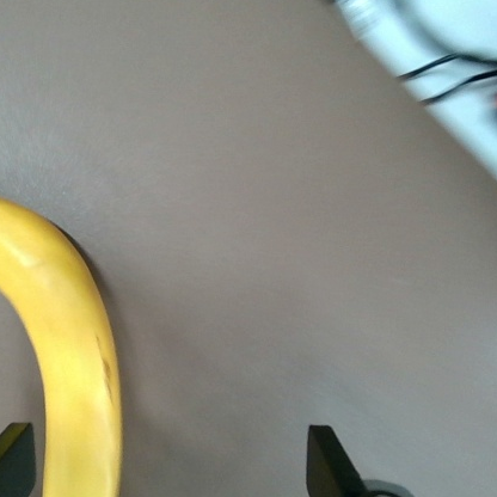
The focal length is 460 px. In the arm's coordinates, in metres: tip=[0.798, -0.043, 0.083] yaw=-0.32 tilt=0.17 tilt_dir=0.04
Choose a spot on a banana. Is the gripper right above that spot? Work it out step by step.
Banana: pixel (0, 239)
Where the gripper would land: (154, 386)
Offset right in the image: about -0.068 m
Offset up in the image: about 0.079 m
Image right, in the arm's axes = (cos(yaw), sin(yaw)) = (cos(-0.32), sin(-0.32)) = (0.949, -0.315)
Image up, in the arm's axes = (-sin(yaw), cos(yaw)) = (0.315, 0.949)
Move = offset right * image right + offset up * image up = -0.068 * (0.949, -0.315) + 0.079 * (0.315, 0.949) = (-0.040, 0.096) m
Target = tip + move = (0.798, -0.043) + (-0.040, 0.096) = (0.758, 0.053) m
Distance to move = sqrt((-0.040)^2 + 0.096^2) = 0.104 m
Lined up (within 0.02 m)? 0.104 >= 0.02, so no
